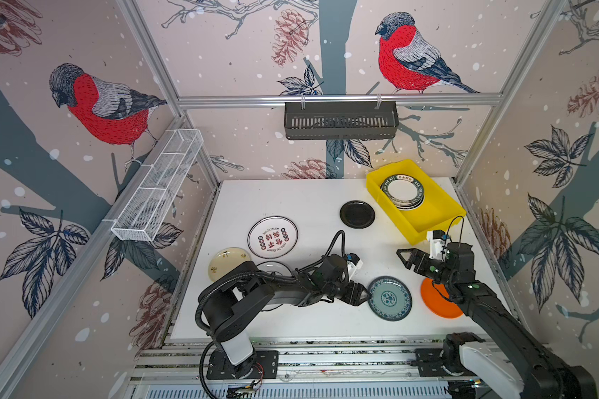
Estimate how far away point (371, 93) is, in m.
0.978
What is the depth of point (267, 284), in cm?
50.2
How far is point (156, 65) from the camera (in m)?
0.848
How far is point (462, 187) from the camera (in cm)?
128.8
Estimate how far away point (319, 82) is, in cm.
95.1
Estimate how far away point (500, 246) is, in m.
0.993
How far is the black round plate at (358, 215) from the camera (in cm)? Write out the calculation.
Actual size ≈ 15.5 cm
Edge pixels: (339, 215), (376, 215)
Size in pixels = 376 − 339 = 37 px
Focal length ≈ 260 px
Distance = focal length × actual size ÷ size in pixels = 260 × 15.5 ÷ 37 = 108.9 cm
